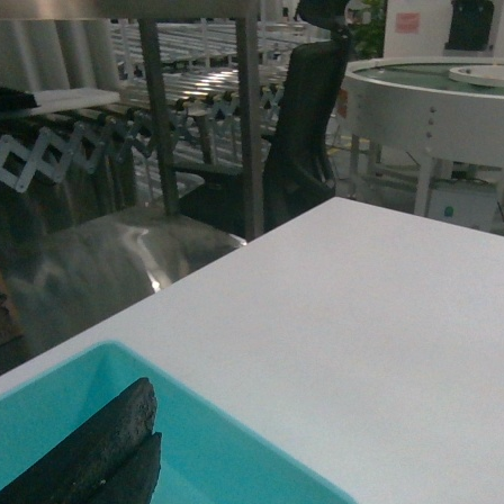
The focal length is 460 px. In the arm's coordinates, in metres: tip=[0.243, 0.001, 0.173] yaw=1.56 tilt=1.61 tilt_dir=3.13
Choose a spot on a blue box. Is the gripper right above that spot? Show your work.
Blue box: pixel (196, 500)
Going straight down, the gripper lands: below the picture
Error right in the picture: about -0.090 m
Error up in the picture: about 0.146 m
Picture right, in the arm's axes = (cos(yaw), sin(yaw)) = (cos(1.56), sin(1.56)) = (0.011, 1.000)
Picture up, in the arm's axes = (-sin(yaw), cos(yaw)) = (-1.000, 0.011)
Move = error right * picture right + error up * picture up = -0.090 * (0.011, 1.000) + 0.146 * (-1.000, 0.011) = (-0.147, -0.088) m
New position = tip + move = (0.243, 0.001) + (-0.147, -0.088) = (0.096, -0.087) m
Distance to move = sqrt((-0.147)^2 + (-0.088)^2) = 0.171 m
Lined up (within 0.02 m)? 0.171 >= 0.02, so no
